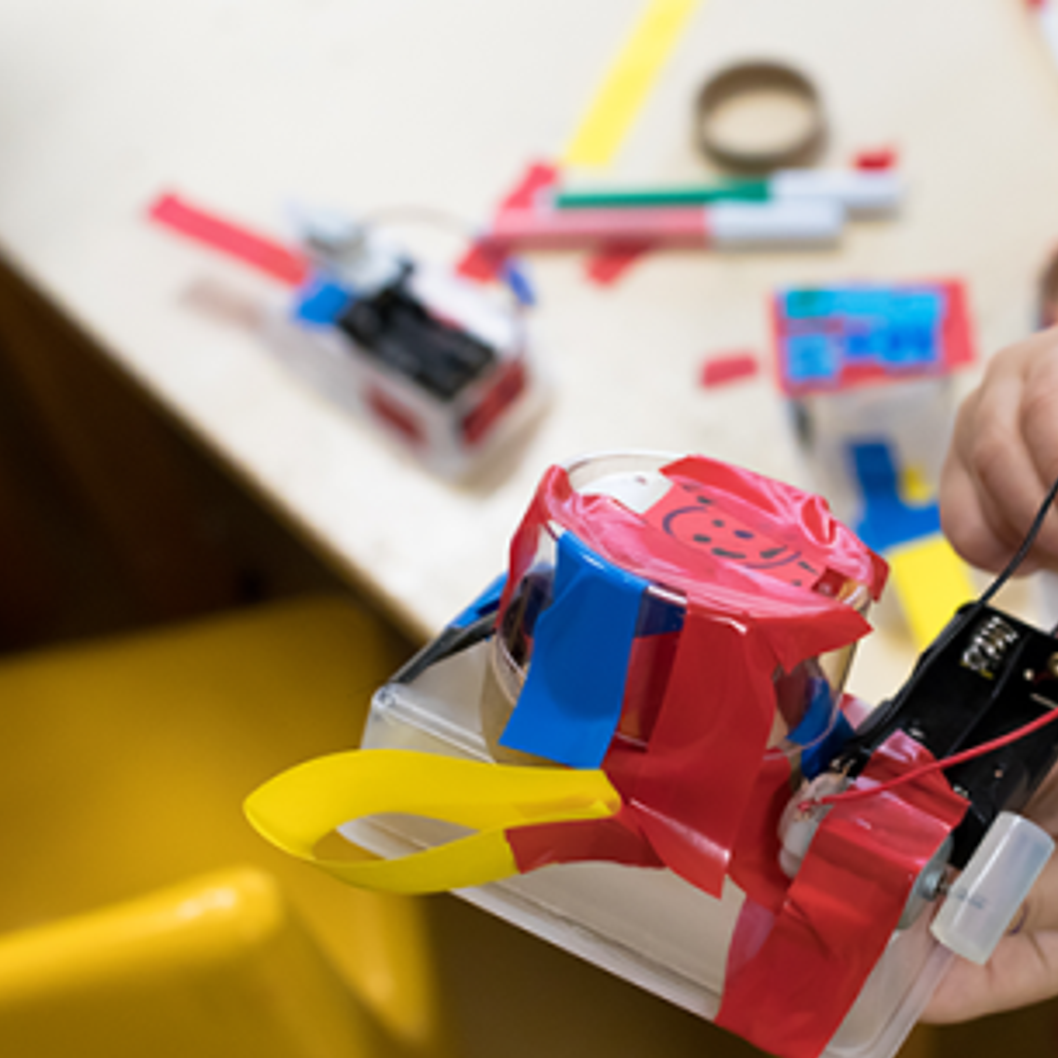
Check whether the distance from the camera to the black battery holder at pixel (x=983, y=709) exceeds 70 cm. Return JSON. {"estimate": false}
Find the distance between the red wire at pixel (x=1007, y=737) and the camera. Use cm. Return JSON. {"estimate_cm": 35.7}
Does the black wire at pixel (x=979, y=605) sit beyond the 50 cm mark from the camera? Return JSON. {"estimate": false}
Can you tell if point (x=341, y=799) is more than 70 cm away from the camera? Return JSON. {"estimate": false}
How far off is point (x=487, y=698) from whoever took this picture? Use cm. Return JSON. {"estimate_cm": 37.7}
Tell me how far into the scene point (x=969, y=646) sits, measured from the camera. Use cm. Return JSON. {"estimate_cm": 37.8}
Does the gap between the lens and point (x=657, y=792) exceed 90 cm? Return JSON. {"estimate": false}
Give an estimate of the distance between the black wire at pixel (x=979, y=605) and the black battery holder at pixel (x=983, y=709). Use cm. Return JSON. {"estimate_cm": 2.5}
